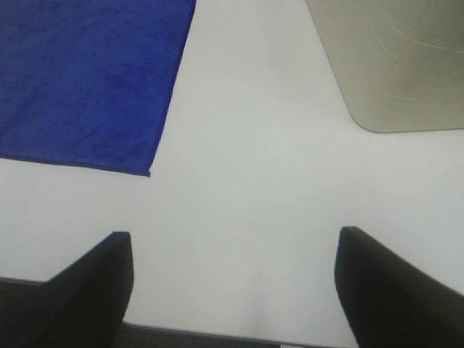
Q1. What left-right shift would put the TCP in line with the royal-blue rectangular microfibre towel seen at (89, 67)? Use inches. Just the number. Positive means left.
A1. 6.8

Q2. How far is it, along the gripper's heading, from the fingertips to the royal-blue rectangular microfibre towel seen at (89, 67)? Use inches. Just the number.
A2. 14.7

